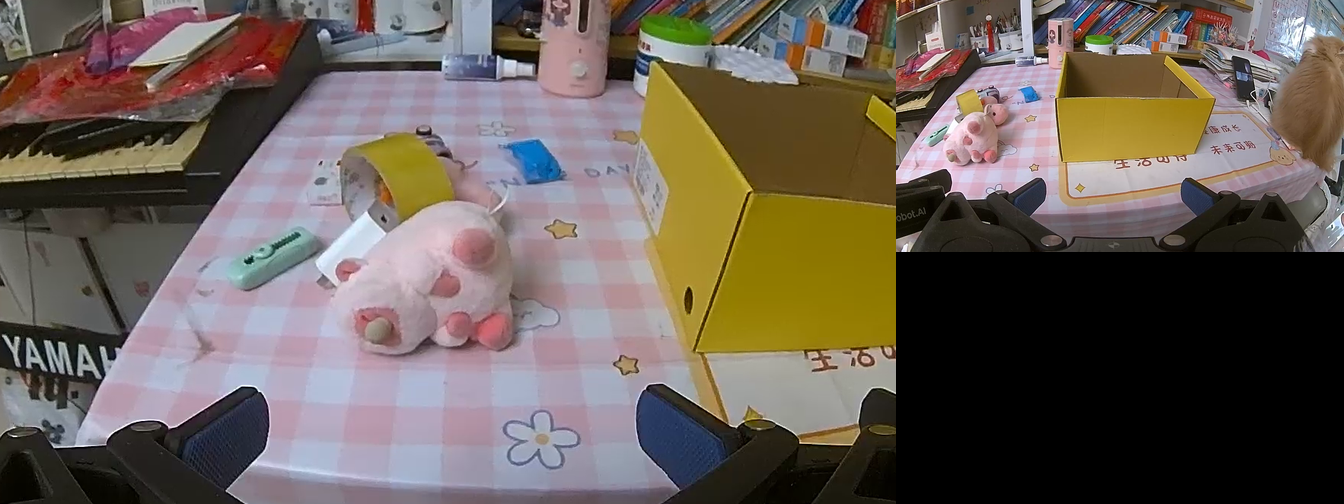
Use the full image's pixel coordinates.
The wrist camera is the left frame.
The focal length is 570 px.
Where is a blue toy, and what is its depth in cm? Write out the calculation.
Location: (533, 160)
Edge pixels: (525, 140), (546, 183)
Apparent size = √((546 − 525)² + (183 − 140)²) = 48 px
Physical size ≈ 4.4 cm
Distance from the camera = focal length × physical size / apparent size = 570 × 4.4 / 48 = 52.2 cm
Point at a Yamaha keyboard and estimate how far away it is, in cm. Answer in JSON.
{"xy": [34, 155], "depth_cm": 54.0}
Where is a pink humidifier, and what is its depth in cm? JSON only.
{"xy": [578, 30], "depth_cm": 60.6}
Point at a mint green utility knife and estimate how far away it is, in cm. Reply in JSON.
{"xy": [270, 258], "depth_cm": 38.3}
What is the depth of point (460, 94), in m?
0.661
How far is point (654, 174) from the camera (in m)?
0.429
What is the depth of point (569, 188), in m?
0.486
